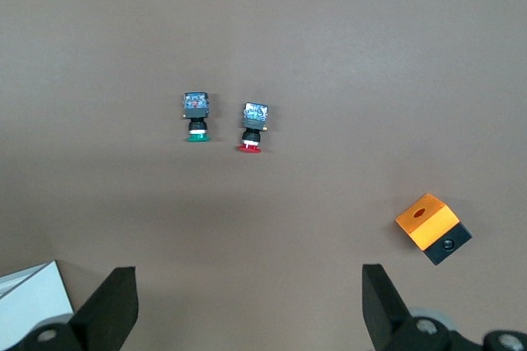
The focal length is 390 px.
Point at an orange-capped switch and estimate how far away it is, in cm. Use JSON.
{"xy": [430, 222], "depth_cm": 56.7}
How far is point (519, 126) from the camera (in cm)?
62.3
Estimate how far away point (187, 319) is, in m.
0.668
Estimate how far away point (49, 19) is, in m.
0.624
